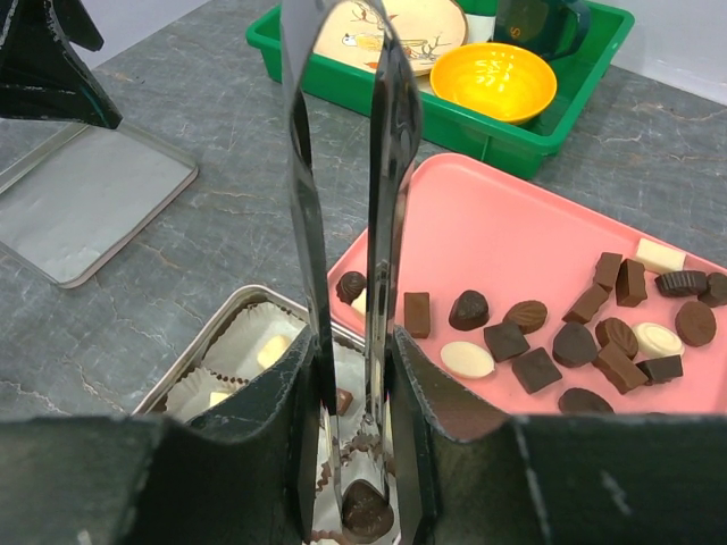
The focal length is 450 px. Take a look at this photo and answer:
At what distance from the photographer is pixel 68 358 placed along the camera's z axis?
1.212ft

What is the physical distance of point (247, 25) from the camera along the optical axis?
62.2 cm

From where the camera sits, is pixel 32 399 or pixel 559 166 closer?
pixel 32 399

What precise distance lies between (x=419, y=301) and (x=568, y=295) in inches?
5.05

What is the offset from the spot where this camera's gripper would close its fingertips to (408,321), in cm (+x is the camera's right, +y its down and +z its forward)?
(3.9, 1.8, 20.4)

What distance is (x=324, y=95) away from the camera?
20.34 inches

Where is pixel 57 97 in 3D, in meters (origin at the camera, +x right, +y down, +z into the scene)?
(-0.191, -0.110, 0.275)

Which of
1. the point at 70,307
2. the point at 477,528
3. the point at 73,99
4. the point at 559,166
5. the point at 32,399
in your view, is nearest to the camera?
the point at 477,528

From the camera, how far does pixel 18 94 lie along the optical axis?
0.262 metres

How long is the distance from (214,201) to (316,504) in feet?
1.002

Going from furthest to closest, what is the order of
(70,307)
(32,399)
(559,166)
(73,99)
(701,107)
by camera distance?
(701,107)
(559,166)
(70,307)
(32,399)
(73,99)

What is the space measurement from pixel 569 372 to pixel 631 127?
0.996 feet

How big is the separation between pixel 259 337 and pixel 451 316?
6.10 inches

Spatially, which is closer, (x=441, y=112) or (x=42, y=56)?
(x=42, y=56)

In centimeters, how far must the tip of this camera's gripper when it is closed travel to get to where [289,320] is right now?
21.1

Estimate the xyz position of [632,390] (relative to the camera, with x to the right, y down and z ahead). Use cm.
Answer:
(20.3, 8.7, 32.9)

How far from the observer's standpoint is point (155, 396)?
296 millimetres

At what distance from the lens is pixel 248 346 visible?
0.349 m

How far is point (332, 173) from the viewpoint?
1.524 ft

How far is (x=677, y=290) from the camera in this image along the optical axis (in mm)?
355

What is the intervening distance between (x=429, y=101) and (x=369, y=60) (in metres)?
0.147

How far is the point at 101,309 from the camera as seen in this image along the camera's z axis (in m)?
0.393

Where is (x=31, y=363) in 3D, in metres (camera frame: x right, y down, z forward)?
(-0.277, 0.076, 0.369)

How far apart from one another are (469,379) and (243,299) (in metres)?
0.181

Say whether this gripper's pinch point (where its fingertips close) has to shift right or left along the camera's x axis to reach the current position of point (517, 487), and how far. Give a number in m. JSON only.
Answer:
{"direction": "right", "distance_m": 0.016}

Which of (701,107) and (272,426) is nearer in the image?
(272,426)

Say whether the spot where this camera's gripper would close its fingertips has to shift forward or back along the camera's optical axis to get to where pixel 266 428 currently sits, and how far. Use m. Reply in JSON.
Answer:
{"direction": "back", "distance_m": 0.081}
